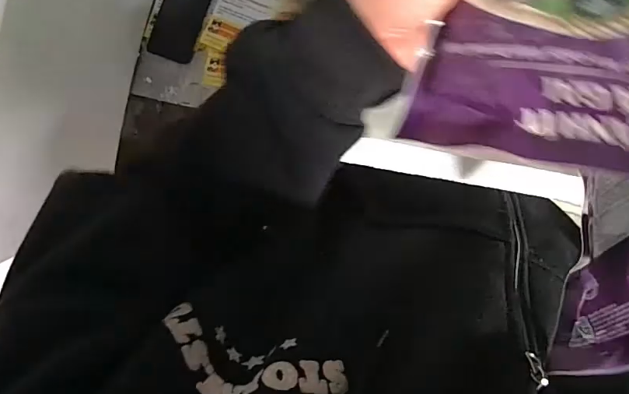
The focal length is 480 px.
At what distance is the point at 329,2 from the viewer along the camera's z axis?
0.796 feet

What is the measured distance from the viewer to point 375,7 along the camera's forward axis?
0.750 feet

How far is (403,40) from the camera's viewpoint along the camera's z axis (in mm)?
240

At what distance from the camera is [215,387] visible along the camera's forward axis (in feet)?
0.636

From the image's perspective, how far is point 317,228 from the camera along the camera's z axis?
0.330m

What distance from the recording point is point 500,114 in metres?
0.220

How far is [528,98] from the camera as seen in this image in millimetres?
208

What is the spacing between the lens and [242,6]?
0.648 meters
